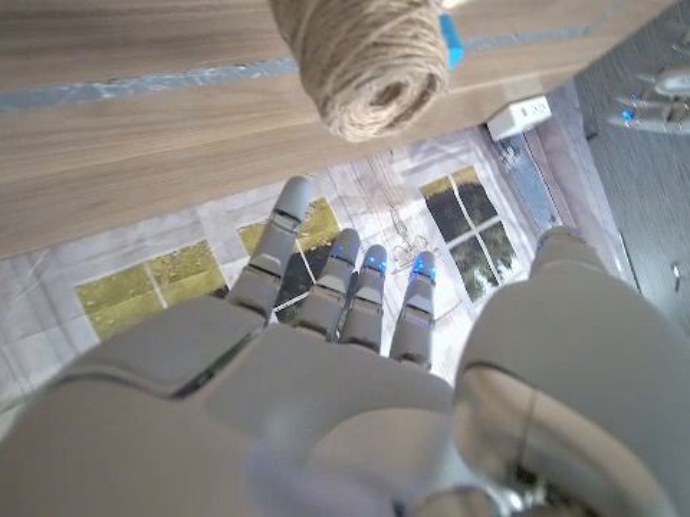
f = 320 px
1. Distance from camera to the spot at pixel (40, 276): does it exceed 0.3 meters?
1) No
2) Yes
2)
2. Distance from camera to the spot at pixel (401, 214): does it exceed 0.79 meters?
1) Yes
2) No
2)
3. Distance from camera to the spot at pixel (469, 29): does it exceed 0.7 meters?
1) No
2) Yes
1)
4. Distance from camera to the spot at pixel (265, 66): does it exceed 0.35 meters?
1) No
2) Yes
1)
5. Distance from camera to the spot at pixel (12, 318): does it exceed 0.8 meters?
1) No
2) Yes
1)
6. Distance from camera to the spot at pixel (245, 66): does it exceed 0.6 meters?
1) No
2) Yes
1)
